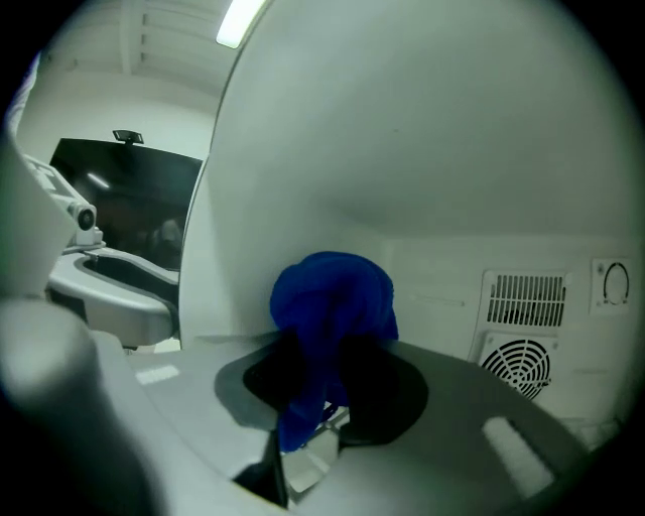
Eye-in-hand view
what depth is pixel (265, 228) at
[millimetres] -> 93 mm
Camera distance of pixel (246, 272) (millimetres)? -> 86 mm
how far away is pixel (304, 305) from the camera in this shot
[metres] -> 0.09 m
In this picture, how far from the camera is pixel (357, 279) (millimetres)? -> 86 mm
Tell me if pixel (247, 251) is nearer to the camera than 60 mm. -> No
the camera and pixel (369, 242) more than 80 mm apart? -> Yes
